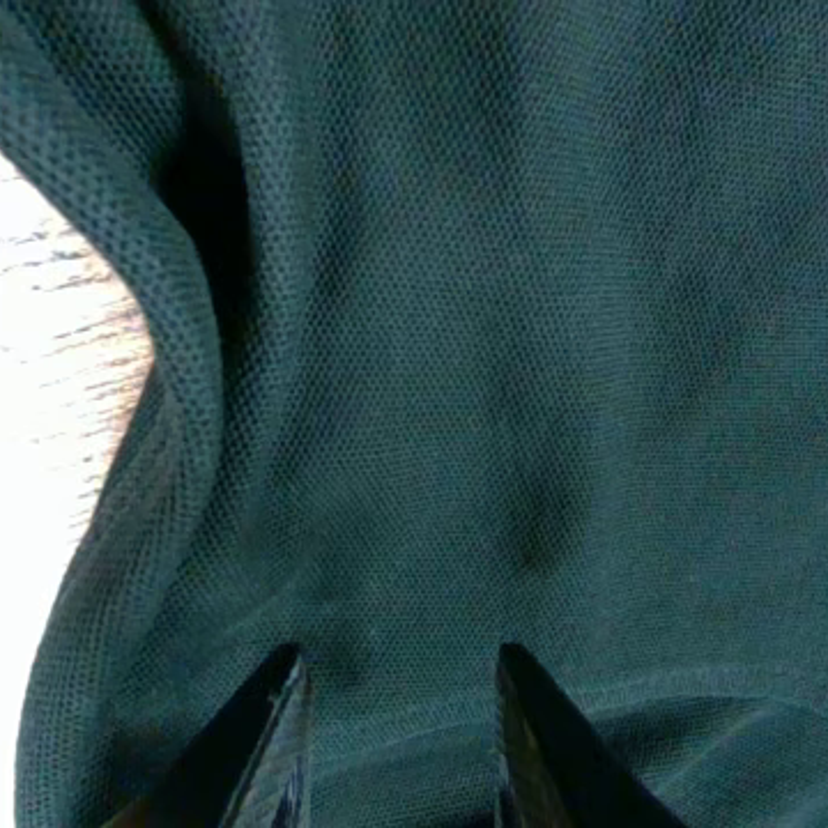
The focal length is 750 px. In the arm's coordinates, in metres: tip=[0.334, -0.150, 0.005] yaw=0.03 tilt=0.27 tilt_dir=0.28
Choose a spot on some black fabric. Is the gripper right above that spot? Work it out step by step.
Black fabric: pixel (640, 286)
Where the gripper would land: (375, 609)
Offset right in the picture ≈ 0.037 m
Offset up in the picture ≈ 0.046 m
Picture right, in the arm's axes = (cos(yaw), sin(yaw)) = (cos(0.03), sin(0.03)) = (1.000, 0.030)
Picture up, in the arm's axes = (-sin(yaw), cos(yaw)) = (-0.030, 1.000)
Move = offset right × picture right + offset up × picture up = 0.037 × (1.000, 0.030) + 0.046 × (-0.030, 1.000) = (0.036, 0.047) m
Target = tip + move = (0.334, -0.150) + (0.036, 0.047) = (0.370, -0.103) m
Distance to move = √(0.036² + 0.047²) = 0.059 m
Lined up (within 0.02 m)? 0.059 ≥ 0.02, so no
